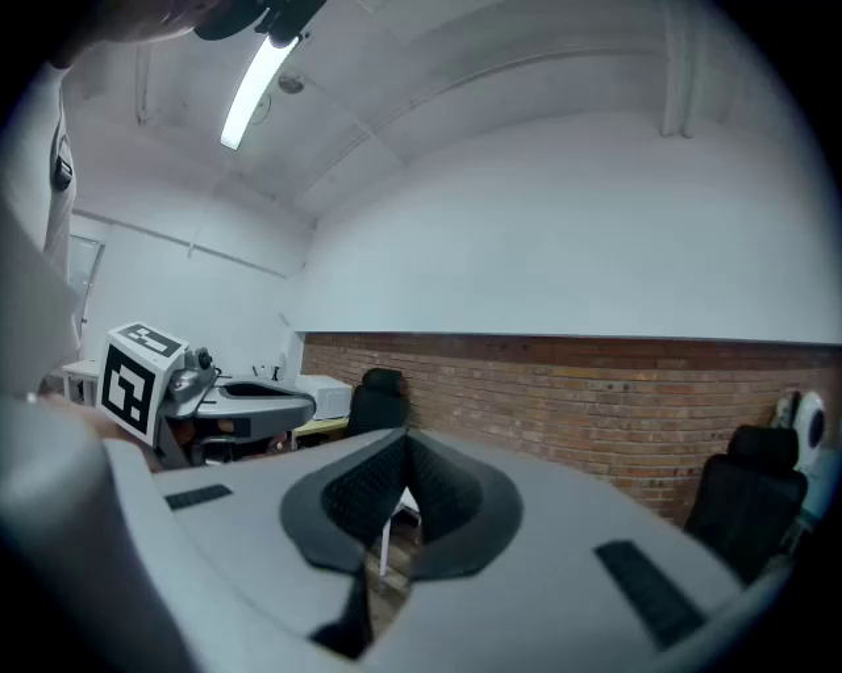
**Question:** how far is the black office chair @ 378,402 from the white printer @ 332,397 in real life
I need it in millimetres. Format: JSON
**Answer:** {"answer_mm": 333}

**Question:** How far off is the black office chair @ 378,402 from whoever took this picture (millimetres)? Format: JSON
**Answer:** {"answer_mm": 1273}

